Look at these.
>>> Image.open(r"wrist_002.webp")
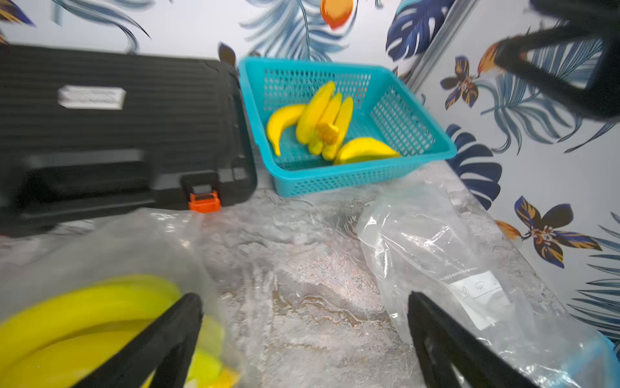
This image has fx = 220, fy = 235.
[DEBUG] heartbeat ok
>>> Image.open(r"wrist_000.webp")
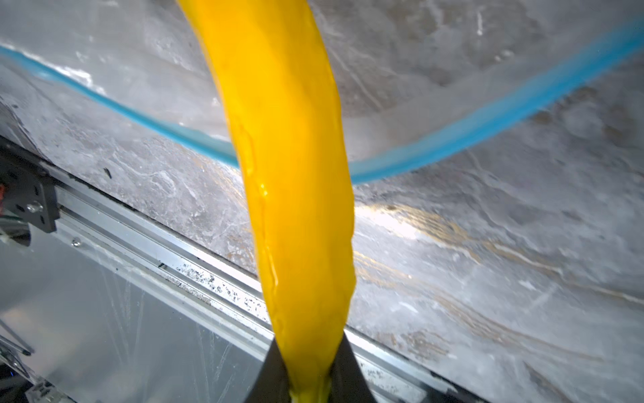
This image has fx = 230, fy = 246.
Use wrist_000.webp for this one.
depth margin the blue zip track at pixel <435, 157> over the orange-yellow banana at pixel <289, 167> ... 0.07 metres.
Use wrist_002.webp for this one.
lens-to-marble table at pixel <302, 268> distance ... 0.31 metres.
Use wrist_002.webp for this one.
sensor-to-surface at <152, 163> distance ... 0.26 metres.
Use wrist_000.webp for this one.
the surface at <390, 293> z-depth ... 0.17 metres.
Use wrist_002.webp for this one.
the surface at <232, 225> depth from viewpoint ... 0.32 metres.
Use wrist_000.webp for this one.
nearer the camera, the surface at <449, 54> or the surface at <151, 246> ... The surface at <449, 54>.
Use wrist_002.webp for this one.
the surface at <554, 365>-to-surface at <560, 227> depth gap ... 0.10 metres.
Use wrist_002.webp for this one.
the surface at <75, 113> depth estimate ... 0.27 metres.
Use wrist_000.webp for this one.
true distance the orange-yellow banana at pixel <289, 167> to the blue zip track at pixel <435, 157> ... 0.11 metres.
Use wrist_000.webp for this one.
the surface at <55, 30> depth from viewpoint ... 0.18 metres.
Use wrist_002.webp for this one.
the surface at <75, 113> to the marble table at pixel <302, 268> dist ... 0.34 metres.
